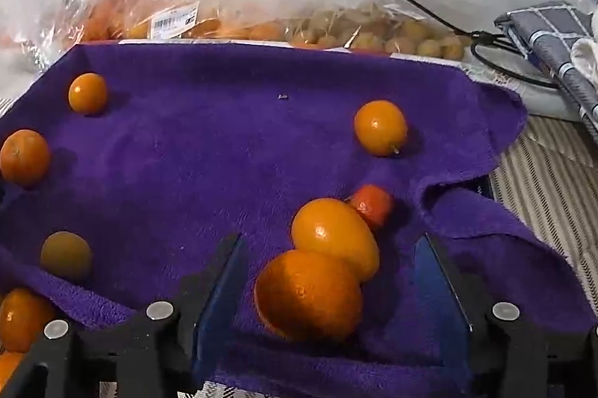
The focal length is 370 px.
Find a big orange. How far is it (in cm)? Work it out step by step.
Pixel: (326, 225)
Endpoints: (297, 213), (378, 254)
Size in pixels = sqrt((378 - 297)^2 + (254 - 213)^2) = 91 px
Real size: about 3.8 cm
Distance from the camera = focal length * real size / size in pixels = 370 * 3.8 / 91 = 15.5 cm
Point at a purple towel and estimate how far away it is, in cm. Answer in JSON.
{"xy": [211, 142], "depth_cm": 22.6}
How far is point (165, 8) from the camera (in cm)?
31.8
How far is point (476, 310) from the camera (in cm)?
7.5
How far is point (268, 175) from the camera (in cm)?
20.4
